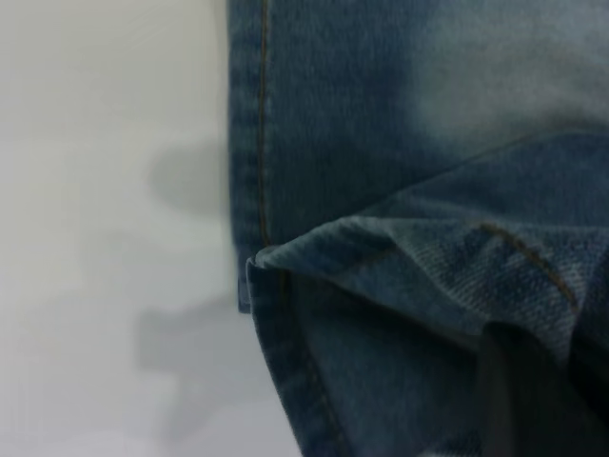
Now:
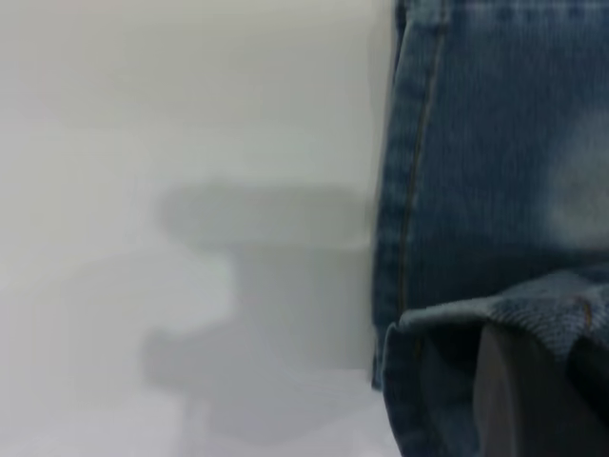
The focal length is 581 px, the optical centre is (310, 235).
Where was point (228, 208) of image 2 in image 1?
[54, 136]
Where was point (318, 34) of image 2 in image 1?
out of view
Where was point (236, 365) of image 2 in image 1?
[85, 307]
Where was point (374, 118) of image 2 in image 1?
[211, 20]
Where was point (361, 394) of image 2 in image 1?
[227, 323]
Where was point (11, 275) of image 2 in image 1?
out of view
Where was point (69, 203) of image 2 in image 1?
out of view
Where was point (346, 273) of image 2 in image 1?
[198, 196]
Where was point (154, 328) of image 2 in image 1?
out of view
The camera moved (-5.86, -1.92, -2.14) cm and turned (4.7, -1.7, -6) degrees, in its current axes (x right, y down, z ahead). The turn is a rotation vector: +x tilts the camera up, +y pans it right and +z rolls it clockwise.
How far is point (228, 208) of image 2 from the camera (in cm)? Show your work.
Same point in image 1: (54, 136)
Lens distortion: small
Corrected for the turn = (54, 136) rotated by (-4.7, 1.7, 6) degrees = (86, 161)
Parallax in x = 86 - 228 = -142 px
Pixels from centre = 86 - 310 = -224 px
Depth = (focal length * move right - pixels from centre * move ahead) / parallax = (581 * (-5.86) - (-224) * (-2.14)) / (-142) = (-3404.66 - 479.36) / (-142) = -3884.02 / (-142) = 27.4 cm
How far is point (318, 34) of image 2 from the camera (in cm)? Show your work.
Same point in image 1: out of view, so can't triangulate
Estimated depth ~ 29.0 cm
